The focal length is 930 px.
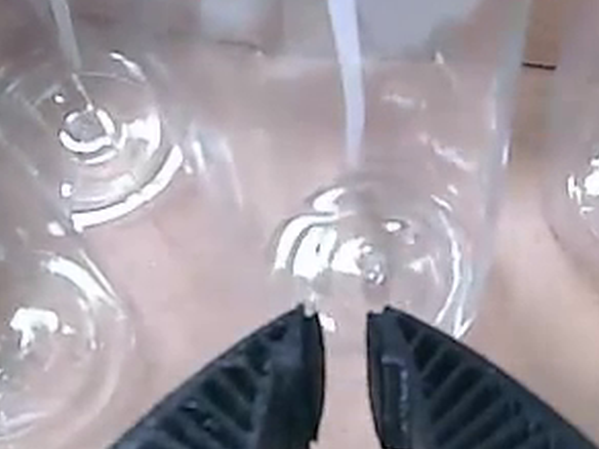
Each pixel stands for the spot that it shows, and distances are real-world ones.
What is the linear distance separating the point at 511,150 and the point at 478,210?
14 millimetres

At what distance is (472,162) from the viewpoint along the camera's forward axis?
169mm

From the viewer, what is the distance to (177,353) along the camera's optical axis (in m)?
0.168

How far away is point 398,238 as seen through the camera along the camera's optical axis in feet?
0.550

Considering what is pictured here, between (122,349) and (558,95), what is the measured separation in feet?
0.304

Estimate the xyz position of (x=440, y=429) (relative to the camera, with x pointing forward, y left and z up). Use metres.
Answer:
(0.106, -0.016, -0.024)

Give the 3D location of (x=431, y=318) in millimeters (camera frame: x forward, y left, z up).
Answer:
(161, -23, -17)

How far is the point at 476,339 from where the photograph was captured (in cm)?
15.8

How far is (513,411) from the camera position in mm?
107

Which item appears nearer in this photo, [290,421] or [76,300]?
[290,421]

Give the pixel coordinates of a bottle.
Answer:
(372,44)

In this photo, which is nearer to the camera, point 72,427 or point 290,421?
point 290,421

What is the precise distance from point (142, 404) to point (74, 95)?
63 millimetres

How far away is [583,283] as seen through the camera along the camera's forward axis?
16.0 centimetres

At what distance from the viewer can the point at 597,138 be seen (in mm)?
168

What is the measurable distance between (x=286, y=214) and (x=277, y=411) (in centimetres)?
6.4

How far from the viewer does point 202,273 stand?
172 mm
